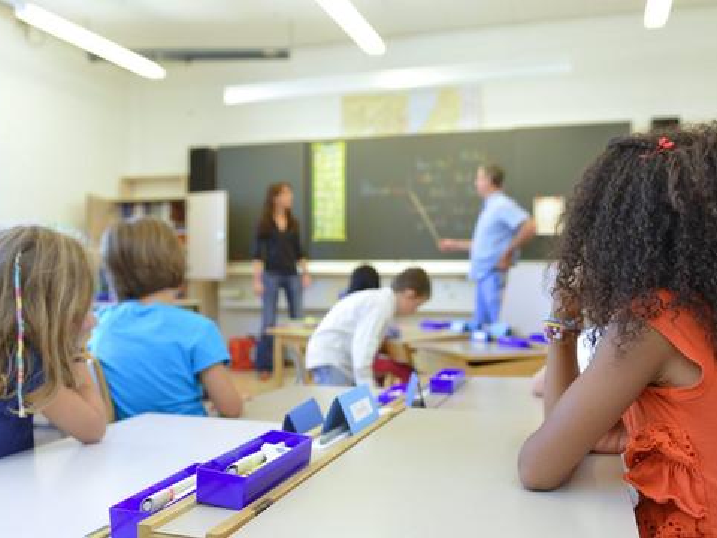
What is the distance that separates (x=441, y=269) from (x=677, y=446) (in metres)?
5.04

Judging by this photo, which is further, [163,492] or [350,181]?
[350,181]

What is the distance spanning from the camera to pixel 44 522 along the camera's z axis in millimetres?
920

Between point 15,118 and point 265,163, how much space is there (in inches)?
85.0

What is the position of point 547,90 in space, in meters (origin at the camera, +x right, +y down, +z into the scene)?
(1.68, -1.59, 5.66)

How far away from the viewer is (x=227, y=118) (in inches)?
265

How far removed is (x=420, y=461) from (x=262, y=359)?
16.8 feet

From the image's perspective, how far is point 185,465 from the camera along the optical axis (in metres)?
1.17

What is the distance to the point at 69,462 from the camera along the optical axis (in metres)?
1.21

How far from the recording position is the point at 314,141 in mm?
6294

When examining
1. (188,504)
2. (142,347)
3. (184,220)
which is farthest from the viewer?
(184,220)

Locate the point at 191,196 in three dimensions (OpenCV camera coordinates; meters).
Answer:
(-1.63, -0.71, 6.44)

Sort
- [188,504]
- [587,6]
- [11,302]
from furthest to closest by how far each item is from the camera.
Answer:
[587,6] > [11,302] > [188,504]

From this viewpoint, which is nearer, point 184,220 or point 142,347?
point 142,347

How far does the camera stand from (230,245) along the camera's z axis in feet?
21.6

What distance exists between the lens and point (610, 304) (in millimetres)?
943

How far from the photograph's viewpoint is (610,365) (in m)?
0.89

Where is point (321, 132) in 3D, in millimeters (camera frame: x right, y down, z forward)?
(-354, -1338, 6356)

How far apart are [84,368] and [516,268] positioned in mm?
2822

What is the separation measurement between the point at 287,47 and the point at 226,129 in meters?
1.05

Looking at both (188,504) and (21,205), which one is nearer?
(188,504)

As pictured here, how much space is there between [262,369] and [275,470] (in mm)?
5206

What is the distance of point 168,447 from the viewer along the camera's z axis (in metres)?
1.29
